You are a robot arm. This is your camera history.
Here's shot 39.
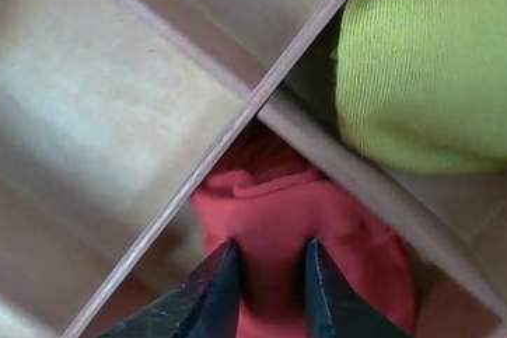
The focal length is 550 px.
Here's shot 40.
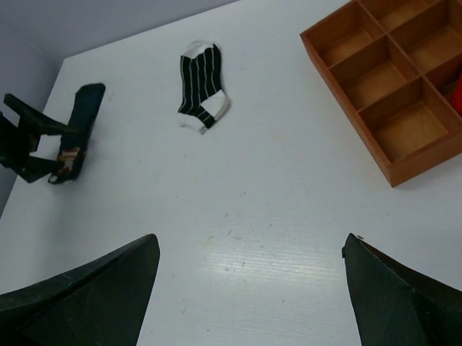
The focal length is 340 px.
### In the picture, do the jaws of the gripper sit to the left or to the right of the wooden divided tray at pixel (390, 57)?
Left.

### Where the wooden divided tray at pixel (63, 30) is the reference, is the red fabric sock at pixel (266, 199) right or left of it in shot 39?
Right.

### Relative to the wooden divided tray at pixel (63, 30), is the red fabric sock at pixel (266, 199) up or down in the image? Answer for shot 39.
Down.

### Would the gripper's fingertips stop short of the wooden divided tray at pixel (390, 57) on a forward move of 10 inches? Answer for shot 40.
Yes.

